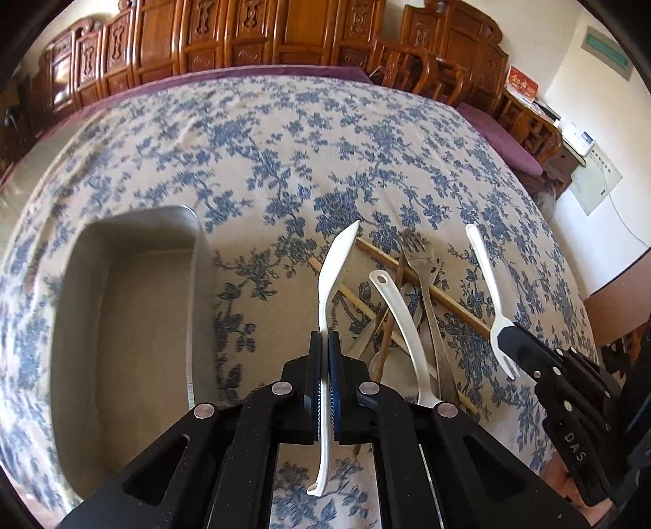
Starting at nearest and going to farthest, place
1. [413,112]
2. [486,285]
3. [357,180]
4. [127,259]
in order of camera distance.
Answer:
[127,259], [486,285], [357,180], [413,112]

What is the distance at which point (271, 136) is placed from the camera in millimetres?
290

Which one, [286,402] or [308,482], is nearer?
[286,402]

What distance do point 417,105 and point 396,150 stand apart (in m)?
0.280

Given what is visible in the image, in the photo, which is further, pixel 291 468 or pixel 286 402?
pixel 291 468

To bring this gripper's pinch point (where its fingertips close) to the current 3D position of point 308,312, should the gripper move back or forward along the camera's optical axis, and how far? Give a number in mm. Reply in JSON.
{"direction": "forward", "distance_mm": 54}

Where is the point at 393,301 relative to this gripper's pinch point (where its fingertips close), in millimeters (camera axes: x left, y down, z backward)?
(-48, -17, -40)

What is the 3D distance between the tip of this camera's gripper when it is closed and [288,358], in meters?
0.048

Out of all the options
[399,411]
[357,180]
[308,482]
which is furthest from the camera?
[357,180]

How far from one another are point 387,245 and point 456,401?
15.1 cm

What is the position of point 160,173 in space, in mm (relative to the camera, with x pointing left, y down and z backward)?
(195, -122, -233)

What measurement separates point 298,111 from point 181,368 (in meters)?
0.384

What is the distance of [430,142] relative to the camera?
0.356 m

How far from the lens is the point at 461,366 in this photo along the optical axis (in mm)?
180

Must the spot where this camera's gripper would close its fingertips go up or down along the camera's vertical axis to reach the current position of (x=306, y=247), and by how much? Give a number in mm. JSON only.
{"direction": "up", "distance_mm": 60}

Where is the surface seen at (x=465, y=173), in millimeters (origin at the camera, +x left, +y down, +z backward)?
(-222, -164, -328)

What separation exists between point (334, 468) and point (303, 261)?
0.160 meters

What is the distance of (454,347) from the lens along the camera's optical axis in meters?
0.187

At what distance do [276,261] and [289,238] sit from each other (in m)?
0.025

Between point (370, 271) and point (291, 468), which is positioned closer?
point (291, 468)

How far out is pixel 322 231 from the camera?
8.76 inches

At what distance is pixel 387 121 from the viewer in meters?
0.366

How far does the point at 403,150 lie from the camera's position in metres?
0.321

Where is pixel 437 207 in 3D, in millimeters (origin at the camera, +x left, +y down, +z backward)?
(-133, -82, -268)

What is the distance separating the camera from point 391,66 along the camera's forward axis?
0.667 metres

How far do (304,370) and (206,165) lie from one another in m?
0.261

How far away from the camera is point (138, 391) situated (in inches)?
5.15
